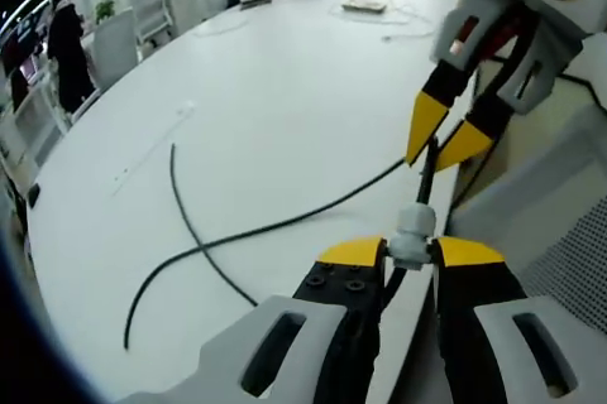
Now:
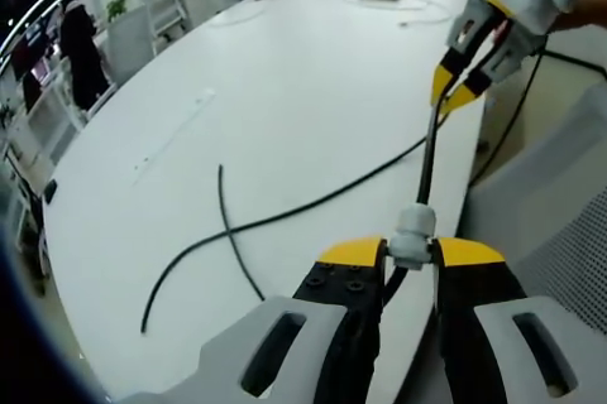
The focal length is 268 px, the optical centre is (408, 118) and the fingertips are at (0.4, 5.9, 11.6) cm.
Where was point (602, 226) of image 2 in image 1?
[590, 246]
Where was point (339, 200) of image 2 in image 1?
[319, 217]
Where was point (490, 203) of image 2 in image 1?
[473, 224]
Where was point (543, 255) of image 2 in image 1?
[529, 272]
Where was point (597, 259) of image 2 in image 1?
[584, 275]
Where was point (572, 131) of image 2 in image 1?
[560, 153]
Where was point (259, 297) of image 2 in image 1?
[251, 303]
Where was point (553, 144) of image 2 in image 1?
[540, 166]
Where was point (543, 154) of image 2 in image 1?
[531, 175]
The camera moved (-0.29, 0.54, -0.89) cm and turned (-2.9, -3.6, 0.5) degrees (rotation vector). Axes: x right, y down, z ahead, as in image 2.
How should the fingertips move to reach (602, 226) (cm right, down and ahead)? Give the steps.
Same point in image 1: (590, 246)
Lens distortion: too large to triangulate
Estimated depth: about 15.6 cm
Right of the camera: about 15.2 cm
Down from the camera: about 8.5 cm
From the fingertips = (right, down, depth) - fingertips = (15.2, 8.5, 15.6) - (0.4, 5.9, 11.6) = (14.8, 2.6, 4.0) cm
Is that point where the fingertips would close? no
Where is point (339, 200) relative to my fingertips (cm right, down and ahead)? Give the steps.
Same point in image 1: (319, 217)
Lens distortion: too large to triangulate
Estimated depth: about 34.2 cm
Right of the camera: about -9.3 cm
Down from the camera: about 11.0 cm
From the fingertips = (right, down, depth) - fingertips = (-9.3, 11.0, 34.2) - (0.4, 5.9, 11.6) = (-9.7, 5.1, 22.6) cm
Is that point where the fingertips would close? no
